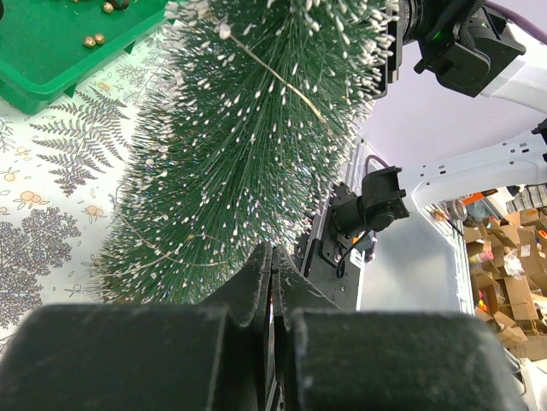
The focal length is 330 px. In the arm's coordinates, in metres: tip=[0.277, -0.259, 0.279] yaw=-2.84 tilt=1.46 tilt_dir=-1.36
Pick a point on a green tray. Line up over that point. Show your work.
Green tray: at (44, 57)
Spot straight below the gripper: (106, 339)
Offset right in the image ≈ -0.155 m
Offset up in the image ≈ 0.299 m
Image right, in the arm's axes = (cos(yaw), sin(yaw)) = (cos(-2.84), sin(-2.84)) = (-0.955, -0.297)
Image up, in the arm's axes = (-sin(yaw), cos(yaw)) = (0.297, -0.955)
Move = offset right · image right + offset up · image up = -0.155 · (-0.955, -0.297) + 0.299 · (0.297, -0.955) = (0.237, -0.240) m
Target = tip + move = (0.277, -0.259) + (0.237, -0.240) = (0.514, -0.499) m
Length of the move = √(0.237² + (-0.240)²) = 0.337 m
Lined up to begin with (within 0.02 m)? 0.337 ≥ 0.02, so no
